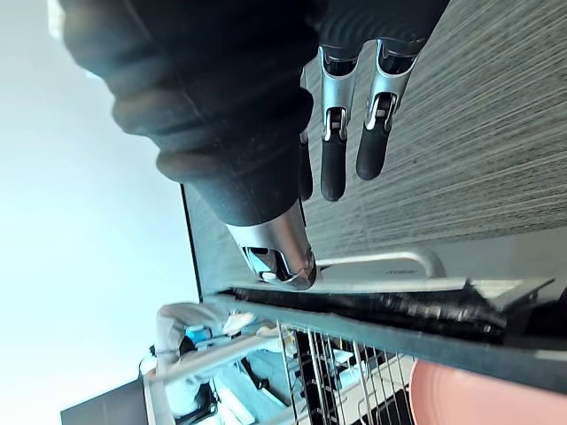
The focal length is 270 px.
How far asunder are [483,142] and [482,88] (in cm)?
11.8

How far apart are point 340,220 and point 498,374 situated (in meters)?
0.895

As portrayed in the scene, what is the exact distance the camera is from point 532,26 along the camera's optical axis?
1.670 feet

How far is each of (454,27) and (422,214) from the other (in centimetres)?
44.9

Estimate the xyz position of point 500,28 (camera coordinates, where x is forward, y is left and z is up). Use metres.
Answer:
(0.554, -0.469, 0.405)

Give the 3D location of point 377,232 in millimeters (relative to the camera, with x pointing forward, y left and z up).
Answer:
(847, -320, -32)

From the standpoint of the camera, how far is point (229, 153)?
0.063 m

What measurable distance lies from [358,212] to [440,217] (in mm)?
261

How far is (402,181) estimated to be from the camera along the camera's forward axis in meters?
0.765

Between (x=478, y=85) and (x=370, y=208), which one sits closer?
(x=478, y=85)

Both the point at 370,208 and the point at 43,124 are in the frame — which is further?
the point at 43,124

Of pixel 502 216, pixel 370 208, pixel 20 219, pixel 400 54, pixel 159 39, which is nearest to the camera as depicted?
pixel 159 39

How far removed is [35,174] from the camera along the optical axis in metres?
1.639

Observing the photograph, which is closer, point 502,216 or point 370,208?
point 502,216

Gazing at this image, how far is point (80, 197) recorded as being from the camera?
5.804ft

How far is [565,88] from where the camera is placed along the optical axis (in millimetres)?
475

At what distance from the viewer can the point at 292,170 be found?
76 millimetres

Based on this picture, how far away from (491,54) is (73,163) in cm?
215.9

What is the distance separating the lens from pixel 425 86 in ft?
2.273

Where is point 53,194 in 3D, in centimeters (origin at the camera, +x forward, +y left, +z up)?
(168.2, 139.2, 17.4)

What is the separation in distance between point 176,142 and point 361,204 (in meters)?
0.889

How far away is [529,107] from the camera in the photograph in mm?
525

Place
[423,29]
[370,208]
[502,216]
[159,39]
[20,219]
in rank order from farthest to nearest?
[20,219] > [370,208] > [502,216] > [423,29] > [159,39]
